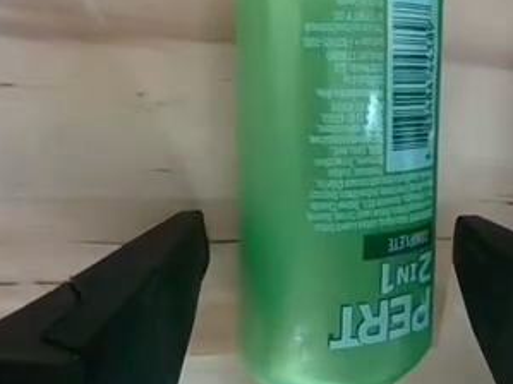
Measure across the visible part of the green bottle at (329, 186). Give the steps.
Actual size ≈ 3.6 cm
Endpoints: (241, 186), (436, 186)
Apparent size = 436 - 241 = 195 px
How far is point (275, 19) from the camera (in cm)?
9.2
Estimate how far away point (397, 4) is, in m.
0.095
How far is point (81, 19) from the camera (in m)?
0.097
